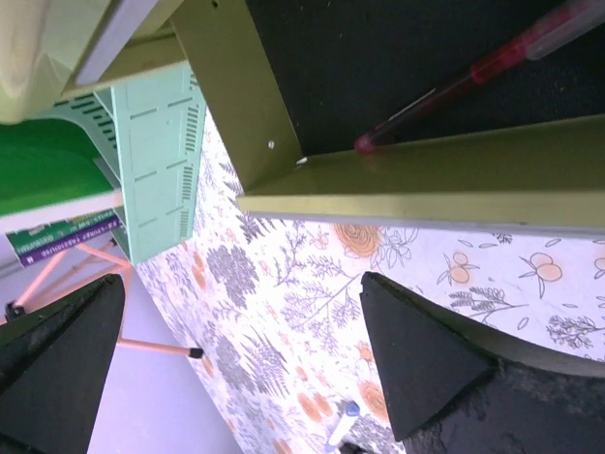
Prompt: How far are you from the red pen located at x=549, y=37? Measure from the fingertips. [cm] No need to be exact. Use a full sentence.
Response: Measured from the fingertips, the red pen located at x=549, y=37 is 13 cm away.

